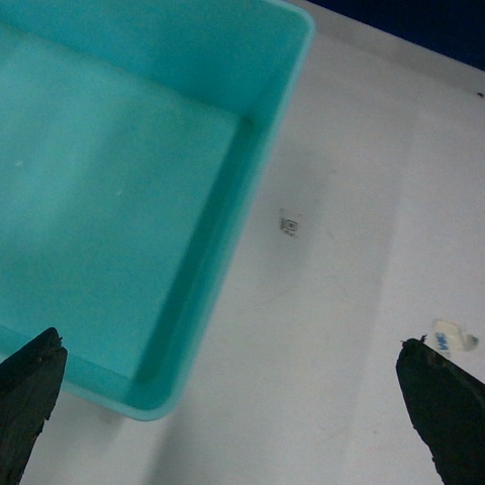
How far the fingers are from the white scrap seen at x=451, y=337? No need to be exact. approximately 26 centimeters
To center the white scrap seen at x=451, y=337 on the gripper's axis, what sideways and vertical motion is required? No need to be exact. right 17 centimeters, then down 13 centimeters
